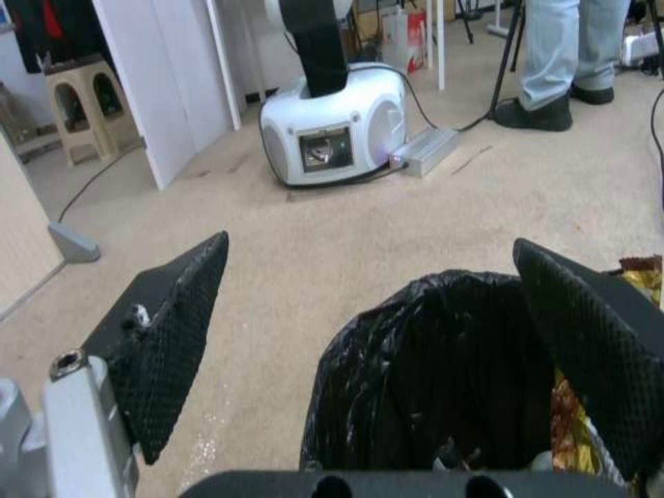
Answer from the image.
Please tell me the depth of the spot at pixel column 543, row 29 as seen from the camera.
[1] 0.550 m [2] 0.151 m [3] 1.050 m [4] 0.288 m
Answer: 3
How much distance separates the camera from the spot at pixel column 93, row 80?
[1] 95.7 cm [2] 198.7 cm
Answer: 2
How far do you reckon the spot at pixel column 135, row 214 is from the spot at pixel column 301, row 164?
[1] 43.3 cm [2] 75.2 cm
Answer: 2
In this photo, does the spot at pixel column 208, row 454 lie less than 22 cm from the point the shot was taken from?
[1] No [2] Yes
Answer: 1
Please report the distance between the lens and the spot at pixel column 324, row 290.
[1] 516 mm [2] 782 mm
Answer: 2
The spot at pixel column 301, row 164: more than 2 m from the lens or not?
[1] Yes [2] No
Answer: 2
